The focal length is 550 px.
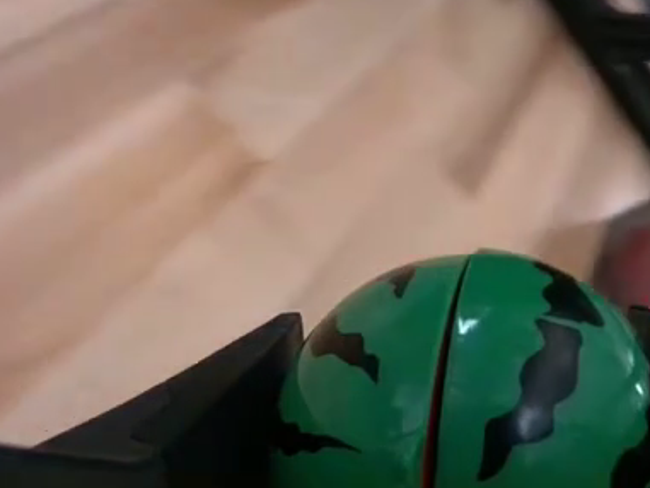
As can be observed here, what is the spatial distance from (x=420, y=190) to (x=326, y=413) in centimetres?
20.3

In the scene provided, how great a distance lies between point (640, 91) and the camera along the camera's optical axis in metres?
0.41

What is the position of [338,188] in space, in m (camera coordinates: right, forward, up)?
(0.007, 0.239, 0.024)

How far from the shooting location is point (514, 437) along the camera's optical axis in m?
0.07

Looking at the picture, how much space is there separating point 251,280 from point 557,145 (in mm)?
242

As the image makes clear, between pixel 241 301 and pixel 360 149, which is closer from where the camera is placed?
pixel 241 301

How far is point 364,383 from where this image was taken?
0.07 meters

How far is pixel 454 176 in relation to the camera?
11.13 inches

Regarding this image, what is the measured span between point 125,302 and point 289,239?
64 millimetres

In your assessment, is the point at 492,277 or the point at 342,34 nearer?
the point at 492,277

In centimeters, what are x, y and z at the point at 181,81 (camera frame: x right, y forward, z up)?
(-5.2, 21.4, 6.0)

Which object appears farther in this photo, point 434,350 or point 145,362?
point 145,362

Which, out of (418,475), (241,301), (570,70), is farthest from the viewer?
(570,70)

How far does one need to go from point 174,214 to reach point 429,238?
0.12m

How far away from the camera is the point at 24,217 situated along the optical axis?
17.4 cm

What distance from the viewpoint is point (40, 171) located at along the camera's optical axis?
0.589 feet

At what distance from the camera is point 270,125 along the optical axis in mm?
229

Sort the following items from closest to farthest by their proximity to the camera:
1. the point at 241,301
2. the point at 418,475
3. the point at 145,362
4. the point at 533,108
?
the point at 418,475 < the point at 145,362 < the point at 241,301 < the point at 533,108

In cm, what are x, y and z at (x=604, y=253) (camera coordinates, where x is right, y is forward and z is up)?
(17.7, 32.8, -0.6)

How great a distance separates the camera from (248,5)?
241mm

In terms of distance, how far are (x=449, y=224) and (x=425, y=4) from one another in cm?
13.4

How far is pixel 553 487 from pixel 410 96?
0.795 ft

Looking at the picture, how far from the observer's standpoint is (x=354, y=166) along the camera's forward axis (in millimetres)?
247
